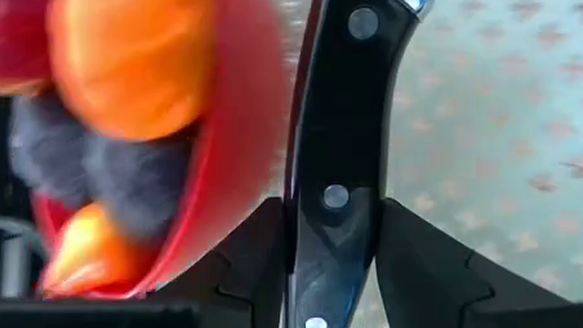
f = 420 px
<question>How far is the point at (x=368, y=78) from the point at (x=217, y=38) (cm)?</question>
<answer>approx. 4.5 centimetres</answer>
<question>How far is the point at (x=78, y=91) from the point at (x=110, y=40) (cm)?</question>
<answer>approx. 1.5 centimetres</answer>
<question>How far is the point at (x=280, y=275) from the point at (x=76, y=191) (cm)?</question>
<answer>approx. 9.9 centimetres</answer>
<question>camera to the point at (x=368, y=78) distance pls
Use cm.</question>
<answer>approx. 9.0 centimetres</answer>
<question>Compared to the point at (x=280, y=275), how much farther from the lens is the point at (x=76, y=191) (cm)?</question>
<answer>approx. 6.3 centimetres</answer>
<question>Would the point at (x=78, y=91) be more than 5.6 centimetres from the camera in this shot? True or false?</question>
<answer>true</answer>
